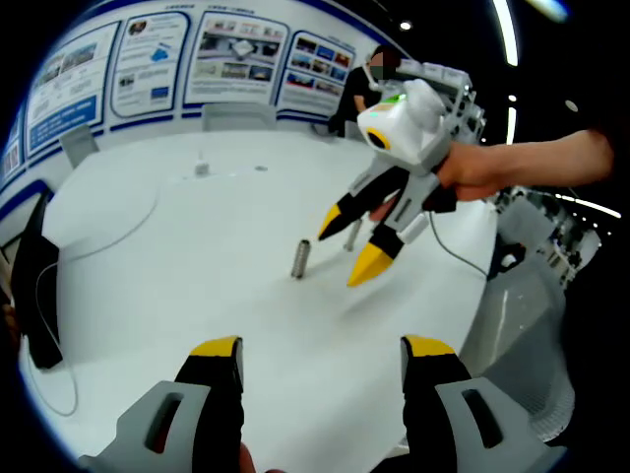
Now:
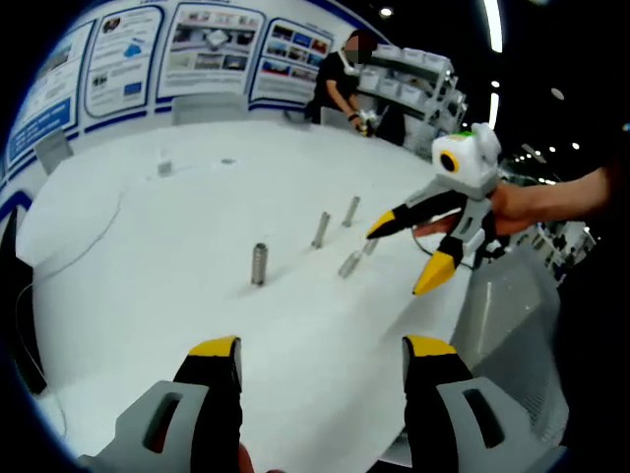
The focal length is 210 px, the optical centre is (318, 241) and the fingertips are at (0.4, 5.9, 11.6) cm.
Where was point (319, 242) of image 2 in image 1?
[350, 246]
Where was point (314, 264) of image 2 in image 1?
[345, 265]
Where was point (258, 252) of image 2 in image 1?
[302, 247]
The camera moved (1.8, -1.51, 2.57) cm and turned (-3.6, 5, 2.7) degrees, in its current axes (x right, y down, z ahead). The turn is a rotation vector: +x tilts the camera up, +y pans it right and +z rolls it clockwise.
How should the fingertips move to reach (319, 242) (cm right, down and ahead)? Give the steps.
Same point in image 1: (350, 246)
Lens distortion: too large to triangulate
Estimated depth ≈ 30.7 cm
Right of the camera = (x - centre x) · depth / focal length = (319 - 318) · 30.7 / 210 = 0.1 cm
Down from the camera = (y - centre y) · depth / focal length = (242 - 241) · 30.7 / 210 = 0.1 cm
Offset = (right, down, depth) - fingertips = (0.1, 0.1, 30.7) - (0.4, 5.9, 11.6) = (-0.3, -5.8, 19.1) cm
Between the fingers? no
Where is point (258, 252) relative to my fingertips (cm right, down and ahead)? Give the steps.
Same point in image 1: (302, 247)
Lens distortion: too large to triangulate
Estimated depth ≈ 20.0 cm
Right of the camera ≈ -5.9 cm
Down from the camera ≈ 1.1 cm
Offset = (right, down, depth) - fingertips = (-5.9, 1.1, 20.0) - (0.4, 5.9, 11.6) = (-6.3, -4.8, 8.4) cm
Between the fingers? no
